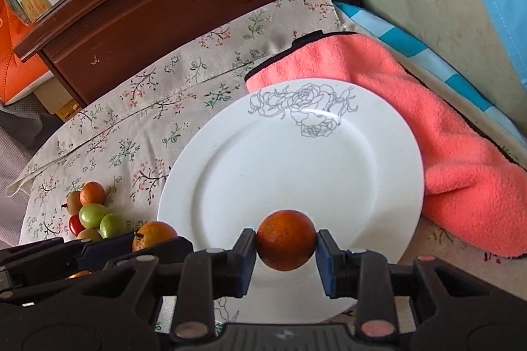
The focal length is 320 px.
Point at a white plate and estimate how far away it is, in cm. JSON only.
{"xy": [325, 149], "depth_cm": 23.9}
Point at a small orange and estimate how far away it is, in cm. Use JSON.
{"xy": [287, 236], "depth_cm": 13.3}
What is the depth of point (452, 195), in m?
0.178
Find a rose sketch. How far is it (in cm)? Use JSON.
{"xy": [318, 109], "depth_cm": 25.7}
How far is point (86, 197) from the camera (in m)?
0.282
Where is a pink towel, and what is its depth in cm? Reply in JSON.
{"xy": [479, 195], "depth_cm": 16.1}
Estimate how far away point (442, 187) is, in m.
0.177
